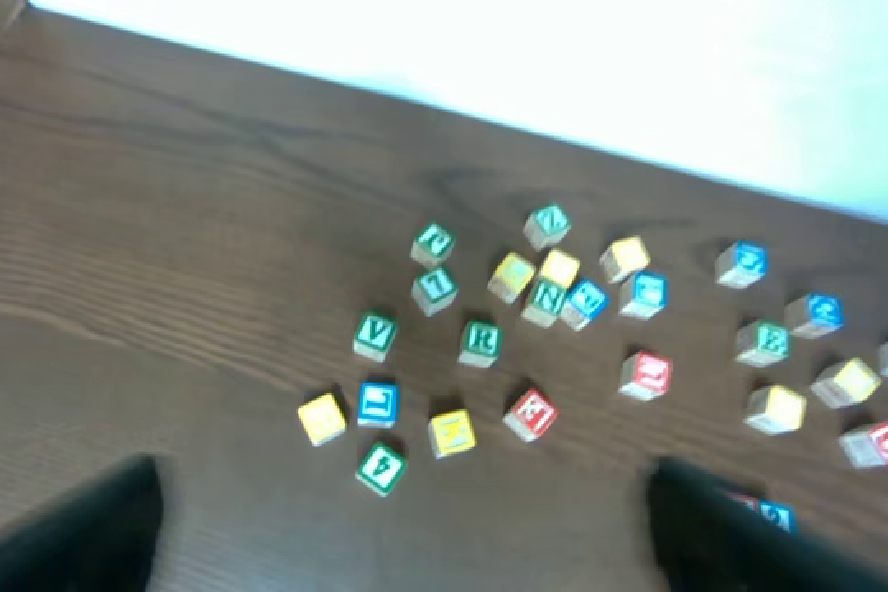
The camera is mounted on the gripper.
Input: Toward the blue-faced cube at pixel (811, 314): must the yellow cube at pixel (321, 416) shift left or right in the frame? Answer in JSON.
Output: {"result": "right"}
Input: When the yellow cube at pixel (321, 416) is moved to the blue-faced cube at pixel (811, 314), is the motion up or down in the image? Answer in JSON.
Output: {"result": "up"}
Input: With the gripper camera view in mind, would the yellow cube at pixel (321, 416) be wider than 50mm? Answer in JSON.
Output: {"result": false}
